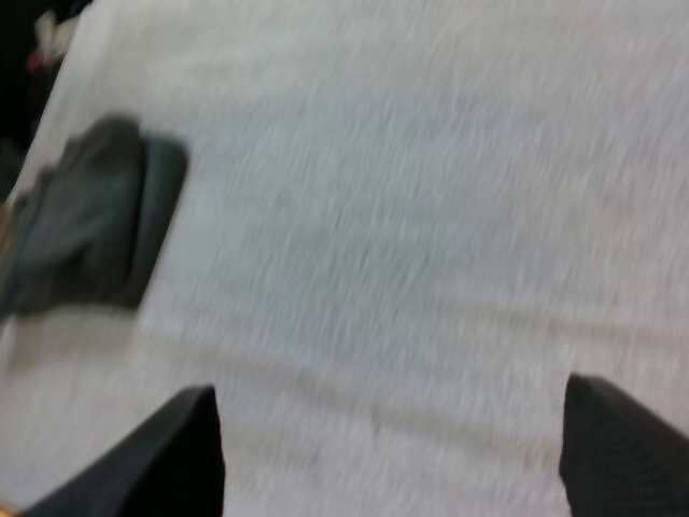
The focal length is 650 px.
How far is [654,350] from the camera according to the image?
0.346 metres

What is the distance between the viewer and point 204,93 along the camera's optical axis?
596 mm

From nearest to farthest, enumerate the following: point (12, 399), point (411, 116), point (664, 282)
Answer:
point (664, 282) < point (411, 116) < point (12, 399)

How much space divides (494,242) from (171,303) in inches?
10.82

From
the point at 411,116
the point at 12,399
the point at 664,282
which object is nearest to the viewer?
the point at 664,282

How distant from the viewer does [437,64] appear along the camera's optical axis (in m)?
0.471

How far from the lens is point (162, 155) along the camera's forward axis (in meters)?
0.579

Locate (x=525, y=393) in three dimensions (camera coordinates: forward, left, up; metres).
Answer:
(0.372, -0.098, -0.071)

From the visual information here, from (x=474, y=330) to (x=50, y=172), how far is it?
18.16 inches

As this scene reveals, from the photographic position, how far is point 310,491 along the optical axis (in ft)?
1.385

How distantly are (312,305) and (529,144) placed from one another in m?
0.182

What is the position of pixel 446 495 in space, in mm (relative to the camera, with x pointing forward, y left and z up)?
(377, -54, -130)

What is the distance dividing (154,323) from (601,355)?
35.2 centimetres

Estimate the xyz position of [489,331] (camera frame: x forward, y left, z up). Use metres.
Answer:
(0.394, -0.082, -0.038)

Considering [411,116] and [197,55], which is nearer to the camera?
[411,116]

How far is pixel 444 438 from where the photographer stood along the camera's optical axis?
0.388 m

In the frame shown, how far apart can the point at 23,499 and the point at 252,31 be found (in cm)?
44.9

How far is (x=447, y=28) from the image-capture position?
47.4 cm

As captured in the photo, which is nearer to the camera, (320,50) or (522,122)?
(522,122)

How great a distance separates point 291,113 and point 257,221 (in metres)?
0.093

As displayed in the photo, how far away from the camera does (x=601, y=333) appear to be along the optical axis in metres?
0.361

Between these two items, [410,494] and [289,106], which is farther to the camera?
[289,106]

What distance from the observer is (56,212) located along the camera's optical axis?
1.960 feet
